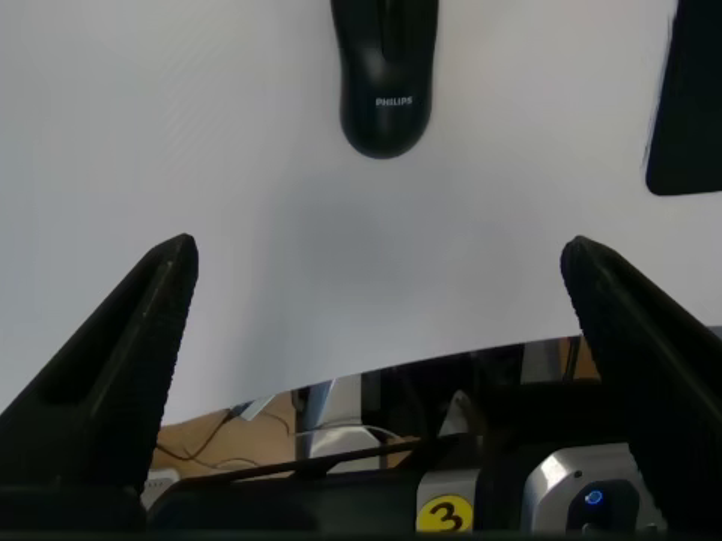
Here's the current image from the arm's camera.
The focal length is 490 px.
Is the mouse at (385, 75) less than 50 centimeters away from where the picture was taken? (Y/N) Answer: Y
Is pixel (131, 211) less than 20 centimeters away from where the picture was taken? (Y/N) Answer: N
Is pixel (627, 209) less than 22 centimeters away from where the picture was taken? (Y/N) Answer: N
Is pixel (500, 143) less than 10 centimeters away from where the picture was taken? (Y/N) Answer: N
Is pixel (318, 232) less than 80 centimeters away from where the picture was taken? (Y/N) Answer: Y
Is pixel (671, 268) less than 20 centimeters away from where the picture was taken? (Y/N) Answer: N
